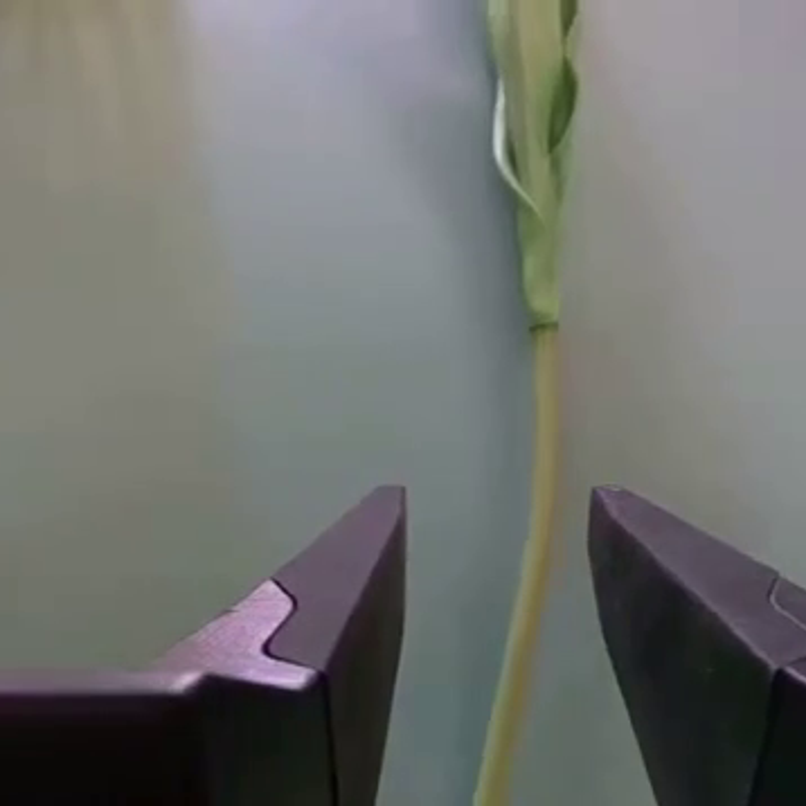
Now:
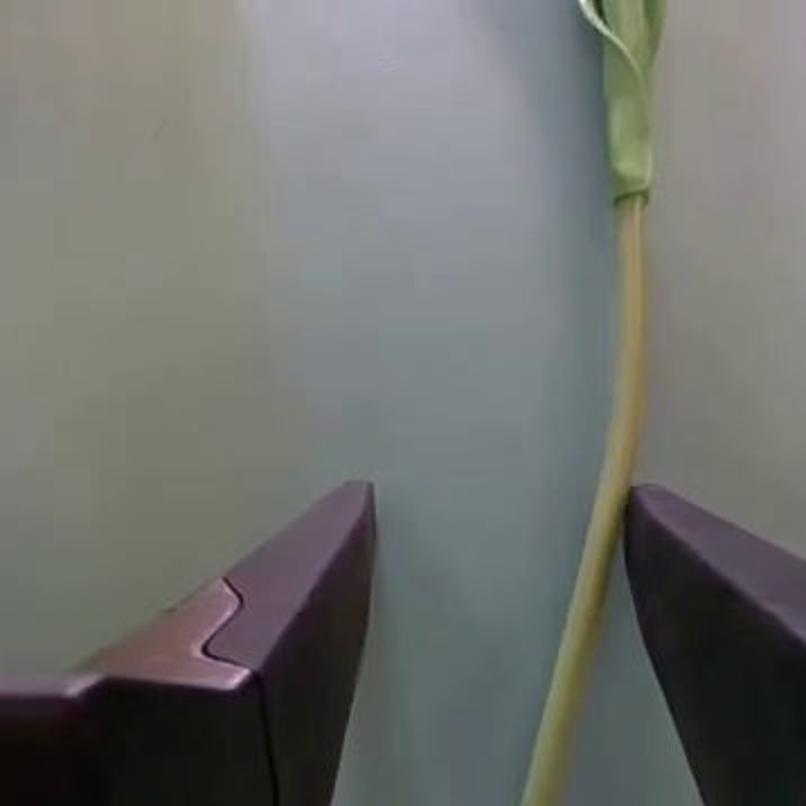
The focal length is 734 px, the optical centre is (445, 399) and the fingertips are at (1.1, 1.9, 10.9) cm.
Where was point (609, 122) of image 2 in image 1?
[522, 265]
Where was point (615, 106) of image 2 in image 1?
[527, 253]
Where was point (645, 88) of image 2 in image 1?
[549, 239]
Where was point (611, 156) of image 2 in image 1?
[525, 294]
